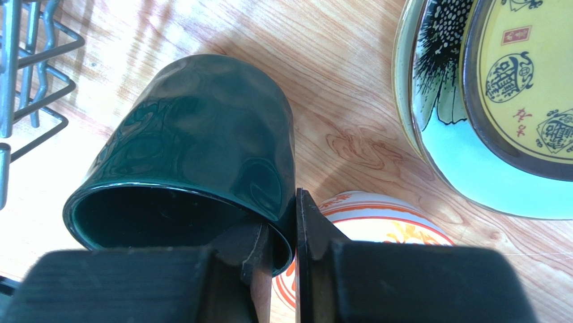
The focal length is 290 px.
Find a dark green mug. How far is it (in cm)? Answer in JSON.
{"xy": [191, 169], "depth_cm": 9.2}
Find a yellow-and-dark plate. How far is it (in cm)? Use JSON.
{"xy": [516, 68], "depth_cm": 13.2}
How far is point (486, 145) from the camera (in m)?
0.139
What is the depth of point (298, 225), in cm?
9.5
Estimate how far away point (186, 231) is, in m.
0.146
